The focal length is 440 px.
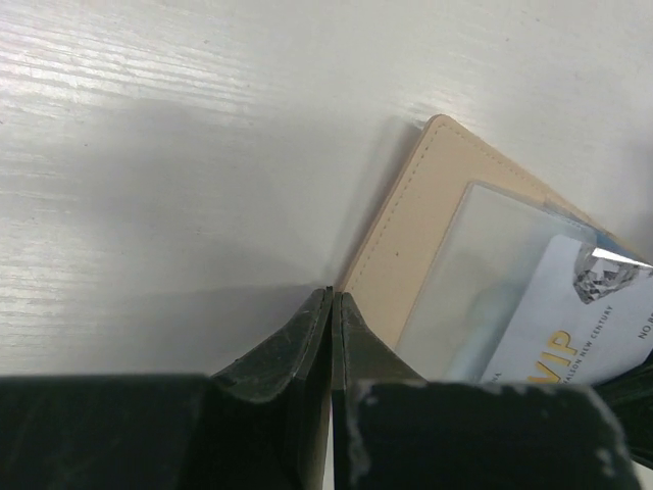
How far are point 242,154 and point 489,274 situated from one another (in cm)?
10.7

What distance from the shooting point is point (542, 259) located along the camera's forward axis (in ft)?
0.608

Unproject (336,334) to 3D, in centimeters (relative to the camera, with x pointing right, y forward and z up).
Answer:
(0.2, 10.3, -2.1)

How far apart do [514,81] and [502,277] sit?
7.8 cm

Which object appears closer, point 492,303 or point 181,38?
point 181,38

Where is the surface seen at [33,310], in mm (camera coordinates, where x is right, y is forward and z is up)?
(-82, 128, -19)

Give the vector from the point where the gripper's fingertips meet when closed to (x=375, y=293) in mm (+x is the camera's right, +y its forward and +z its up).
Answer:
(15, 11, 1)

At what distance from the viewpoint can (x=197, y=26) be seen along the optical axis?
12.7 centimetres

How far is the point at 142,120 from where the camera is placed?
127mm

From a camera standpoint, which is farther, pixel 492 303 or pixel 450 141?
pixel 492 303

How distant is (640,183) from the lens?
20.9cm

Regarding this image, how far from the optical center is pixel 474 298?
6.96 inches

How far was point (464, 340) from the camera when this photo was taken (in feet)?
0.588

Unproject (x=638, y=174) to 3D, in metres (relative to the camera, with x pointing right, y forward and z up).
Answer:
(0.153, 0.207, 0.035)

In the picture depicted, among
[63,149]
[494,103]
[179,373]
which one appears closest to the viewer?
[63,149]

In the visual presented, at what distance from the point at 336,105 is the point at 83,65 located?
7.3 centimetres

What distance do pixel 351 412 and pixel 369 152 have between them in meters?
0.131

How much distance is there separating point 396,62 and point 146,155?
8.7 cm

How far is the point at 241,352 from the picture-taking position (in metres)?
0.153

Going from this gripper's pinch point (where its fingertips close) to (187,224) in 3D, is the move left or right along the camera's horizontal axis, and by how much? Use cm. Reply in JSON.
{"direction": "left", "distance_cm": 4.6}

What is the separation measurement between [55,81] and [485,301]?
163mm

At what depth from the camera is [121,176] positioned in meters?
0.129

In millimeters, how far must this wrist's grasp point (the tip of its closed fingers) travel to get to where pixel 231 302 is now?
35

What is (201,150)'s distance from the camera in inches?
5.30

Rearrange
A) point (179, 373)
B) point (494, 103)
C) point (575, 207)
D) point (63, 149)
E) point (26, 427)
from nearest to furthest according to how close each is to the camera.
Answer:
point (26, 427) → point (63, 149) → point (179, 373) → point (494, 103) → point (575, 207)

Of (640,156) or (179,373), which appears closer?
(179,373)

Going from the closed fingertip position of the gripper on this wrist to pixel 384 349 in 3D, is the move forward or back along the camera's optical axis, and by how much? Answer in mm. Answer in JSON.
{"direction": "back", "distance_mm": 57}
